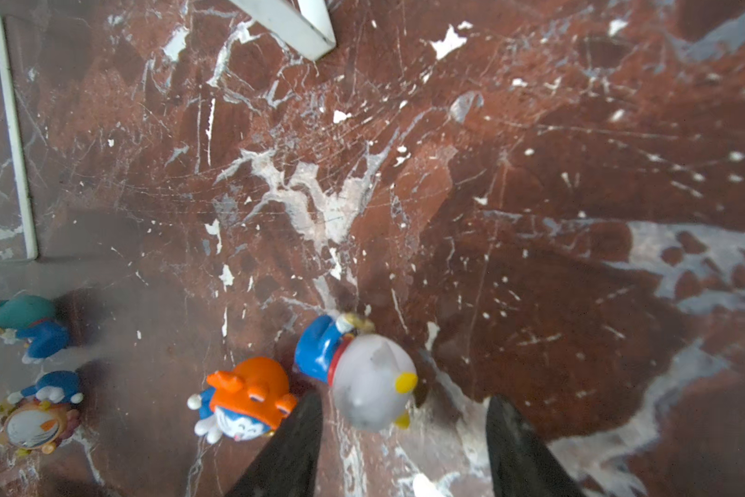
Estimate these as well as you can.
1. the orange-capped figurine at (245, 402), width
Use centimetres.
2.8 centimeters
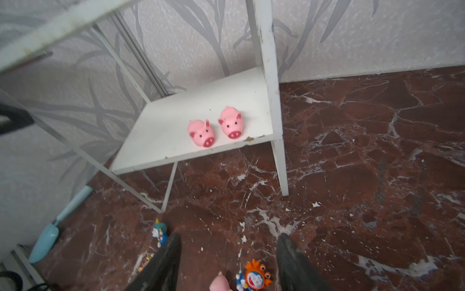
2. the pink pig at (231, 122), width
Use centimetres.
3.8 centimeters
